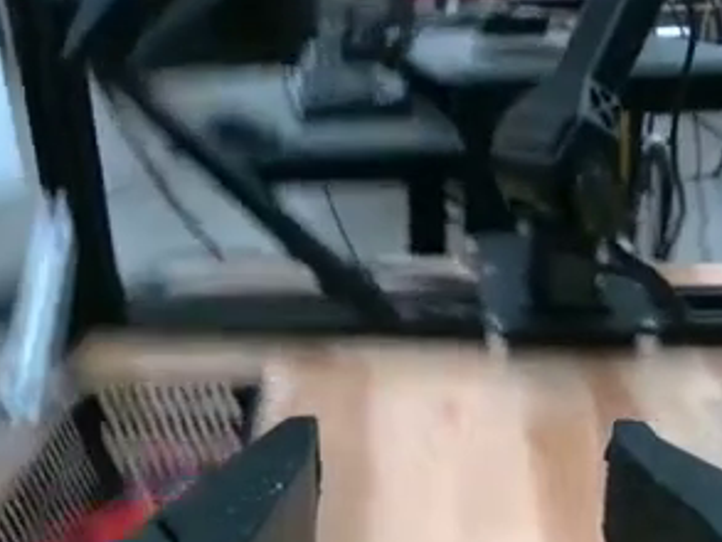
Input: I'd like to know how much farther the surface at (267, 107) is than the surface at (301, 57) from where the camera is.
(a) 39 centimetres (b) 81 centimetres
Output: (b)
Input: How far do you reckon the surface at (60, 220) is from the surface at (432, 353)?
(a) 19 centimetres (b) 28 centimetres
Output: (b)
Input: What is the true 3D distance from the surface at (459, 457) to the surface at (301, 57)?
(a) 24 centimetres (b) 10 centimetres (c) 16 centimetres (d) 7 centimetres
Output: (a)
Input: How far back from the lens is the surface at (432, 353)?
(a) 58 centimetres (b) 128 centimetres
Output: (a)
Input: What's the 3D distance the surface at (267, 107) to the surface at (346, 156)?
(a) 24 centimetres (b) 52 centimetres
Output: (a)
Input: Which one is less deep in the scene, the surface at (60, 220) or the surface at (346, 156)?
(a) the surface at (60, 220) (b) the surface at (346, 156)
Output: (a)
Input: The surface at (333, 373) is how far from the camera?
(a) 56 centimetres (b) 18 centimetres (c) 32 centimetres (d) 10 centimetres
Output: (a)
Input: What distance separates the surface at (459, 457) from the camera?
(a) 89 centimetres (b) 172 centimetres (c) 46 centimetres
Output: (c)
